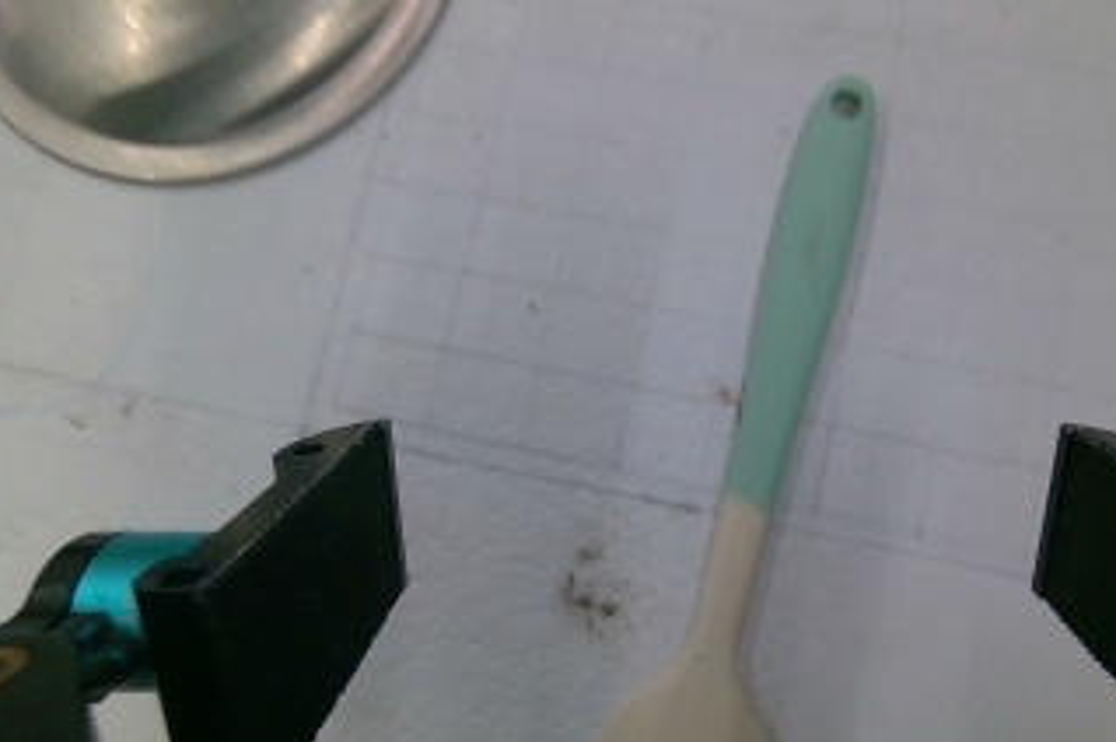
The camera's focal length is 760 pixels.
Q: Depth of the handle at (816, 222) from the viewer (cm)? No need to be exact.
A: Roughly 18 cm from the viewpoint.
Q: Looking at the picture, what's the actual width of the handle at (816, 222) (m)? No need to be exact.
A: It's about 0.02 m across.
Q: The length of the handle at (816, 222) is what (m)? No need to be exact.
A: That's around 0.11 m.
